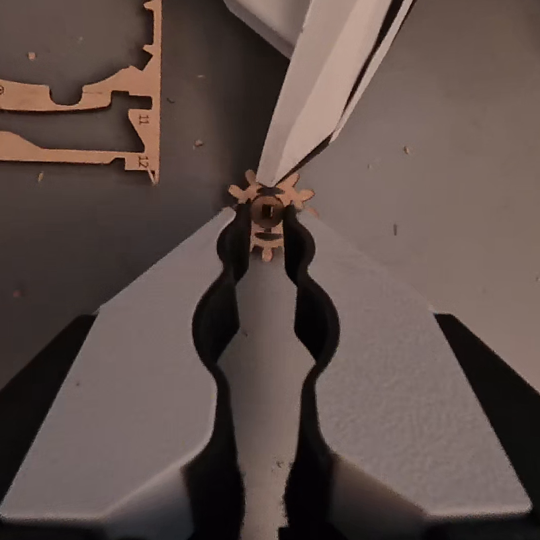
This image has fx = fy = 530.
> Which has the larger depth value, the point at (x=345, y=483) or the point at (x=286, y=409)?
The point at (x=286, y=409) is deeper.
> Give the 3D distance separating the point at (x=286, y=409) and the point at (x=519, y=534).
That's roughly 10.7 centimeters.
> Give me the range from the camera to the point at (x=297, y=122).
I'd say 14.6 centimeters.
> ok so the point at (x=519, y=534) and the point at (x=489, y=235), which one is further away from the camera in this shot
The point at (x=489, y=235), I'd say.
> Estimate the real-world distance between the point at (x=297, y=122) and the point at (x=345, y=483).
Straight line: 10.3 centimeters.
